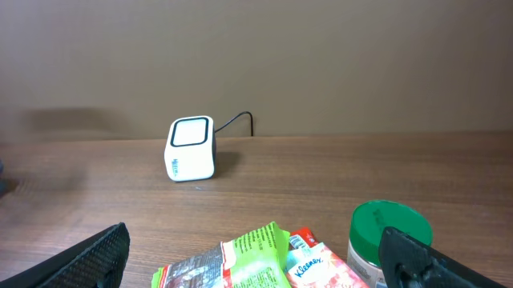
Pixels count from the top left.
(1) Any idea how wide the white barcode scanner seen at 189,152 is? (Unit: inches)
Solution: Best guess: 3.7 inches.
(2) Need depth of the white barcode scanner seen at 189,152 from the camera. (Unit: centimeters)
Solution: 47.0 centimeters from the camera.
